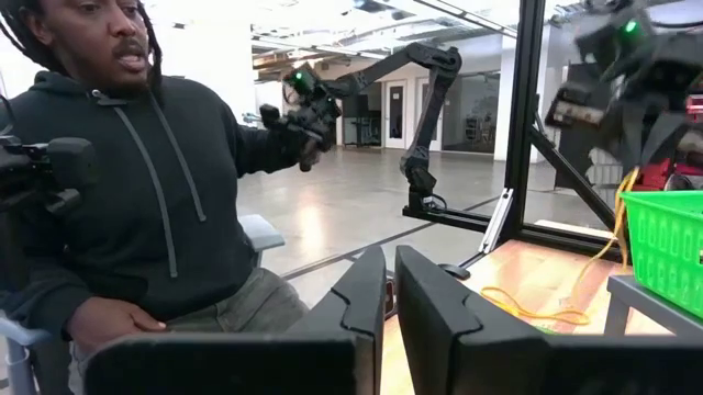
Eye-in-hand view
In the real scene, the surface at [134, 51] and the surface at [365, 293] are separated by 574 mm, point to point.
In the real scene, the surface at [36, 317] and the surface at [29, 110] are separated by 272 mm, point to point.
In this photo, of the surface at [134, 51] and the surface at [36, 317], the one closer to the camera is the surface at [36, 317].
